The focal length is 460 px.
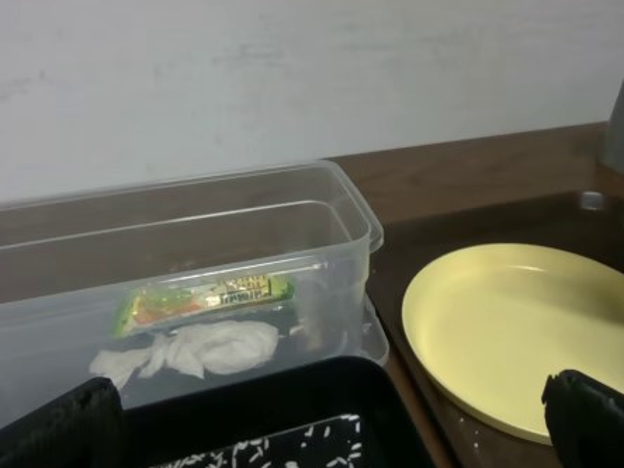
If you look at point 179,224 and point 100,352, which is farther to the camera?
point 179,224

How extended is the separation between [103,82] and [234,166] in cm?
17.7

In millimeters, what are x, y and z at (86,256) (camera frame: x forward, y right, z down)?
(351, -171, 17)

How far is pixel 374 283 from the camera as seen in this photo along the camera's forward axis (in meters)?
0.379

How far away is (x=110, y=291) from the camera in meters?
0.230

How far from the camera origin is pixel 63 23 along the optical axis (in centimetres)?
49.2

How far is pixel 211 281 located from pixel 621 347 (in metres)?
0.276

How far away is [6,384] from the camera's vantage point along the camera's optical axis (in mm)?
250

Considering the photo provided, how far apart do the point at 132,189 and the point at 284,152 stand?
0.968ft

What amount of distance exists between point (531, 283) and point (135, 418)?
0.989ft

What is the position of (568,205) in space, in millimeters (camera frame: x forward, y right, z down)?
(458, 264, -29)

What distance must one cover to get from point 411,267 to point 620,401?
324mm

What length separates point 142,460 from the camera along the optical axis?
252 mm

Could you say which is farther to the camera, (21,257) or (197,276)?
(21,257)

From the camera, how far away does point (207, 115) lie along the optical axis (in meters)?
0.567

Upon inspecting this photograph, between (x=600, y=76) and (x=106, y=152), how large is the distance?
68.9 centimetres

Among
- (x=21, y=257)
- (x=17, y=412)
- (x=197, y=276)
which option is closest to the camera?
(x=197, y=276)

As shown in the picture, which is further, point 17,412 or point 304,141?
point 304,141

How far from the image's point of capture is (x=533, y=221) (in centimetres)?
44.4

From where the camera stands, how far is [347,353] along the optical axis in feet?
1.009

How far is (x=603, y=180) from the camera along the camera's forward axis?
0.520 m

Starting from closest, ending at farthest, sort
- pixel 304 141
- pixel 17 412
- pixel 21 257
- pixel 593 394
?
1. pixel 593 394
2. pixel 17 412
3. pixel 21 257
4. pixel 304 141

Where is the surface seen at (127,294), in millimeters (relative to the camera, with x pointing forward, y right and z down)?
(234, -93, 31)
